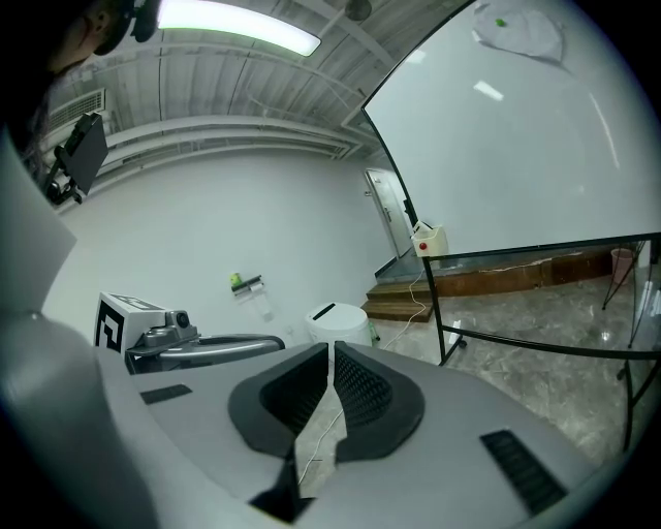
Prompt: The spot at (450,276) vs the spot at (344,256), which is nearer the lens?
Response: The spot at (450,276)

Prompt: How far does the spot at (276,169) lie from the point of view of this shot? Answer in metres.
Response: 1.69 meters

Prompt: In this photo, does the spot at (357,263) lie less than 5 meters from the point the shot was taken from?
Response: Yes

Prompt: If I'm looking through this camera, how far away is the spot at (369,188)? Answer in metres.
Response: 2.88 meters

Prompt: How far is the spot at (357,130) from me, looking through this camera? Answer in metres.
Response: 1.89 meters

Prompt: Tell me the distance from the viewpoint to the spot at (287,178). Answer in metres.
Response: 1.77 meters

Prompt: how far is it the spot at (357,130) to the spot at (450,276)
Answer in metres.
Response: 2.37 meters

